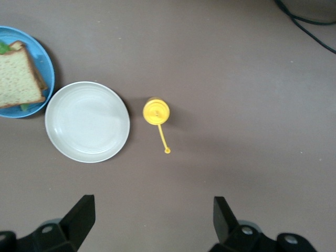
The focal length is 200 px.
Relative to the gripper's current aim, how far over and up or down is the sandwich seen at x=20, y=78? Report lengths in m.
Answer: I'd say 0.308 m to the left and 0.133 m up.
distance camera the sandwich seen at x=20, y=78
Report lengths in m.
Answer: 0.435 m.
